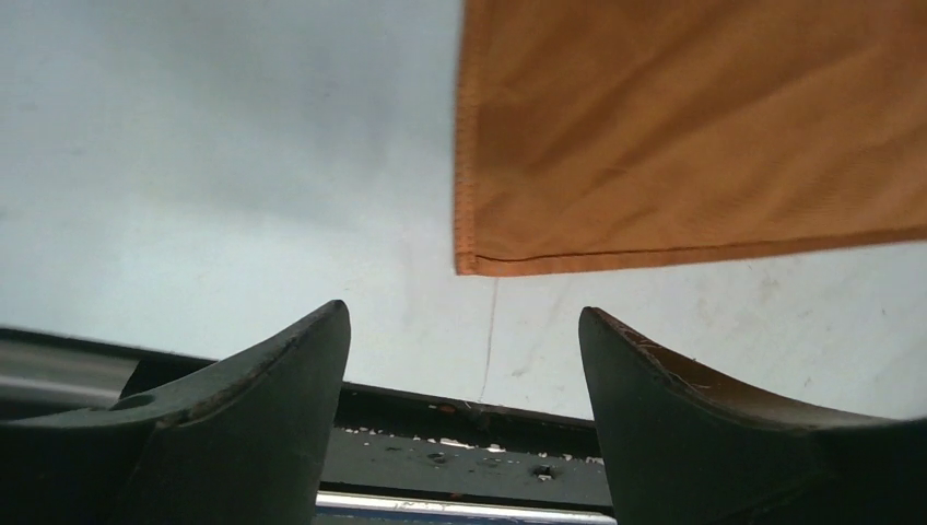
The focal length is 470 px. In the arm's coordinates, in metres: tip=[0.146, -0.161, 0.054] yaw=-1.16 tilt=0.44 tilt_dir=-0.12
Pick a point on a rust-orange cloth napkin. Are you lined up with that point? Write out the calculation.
Rust-orange cloth napkin: pixel (690, 130)
Going straight down, the gripper lands at: (433, 251)
Offset right in the picture ≈ 0.107 m
Offset up in the picture ≈ 0.043 m
Picture right, in the arm's axes = (cos(yaw), sin(yaw)) = (cos(-1.16), sin(-1.16)) = (0.399, -0.917)
Picture up, in the arm's axes = (-sin(yaw), cos(yaw)) = (0.917, 0.399)
Move = offset right × picture right + offset up × picture up = 0.107 × (0.399, -0.917) + 0.043 × (0.917, 0.399) = (0.082, -0.081) m
Target = tip + move = (0.146, -0.161) + (0.082, -0.081) = (0.228, -0.242) m
Length of the move = √(0.082² + (-0.081)²) = 0.115 m
Lined up (within 0.02 m)? 0.115 ≥ 0.02, so no
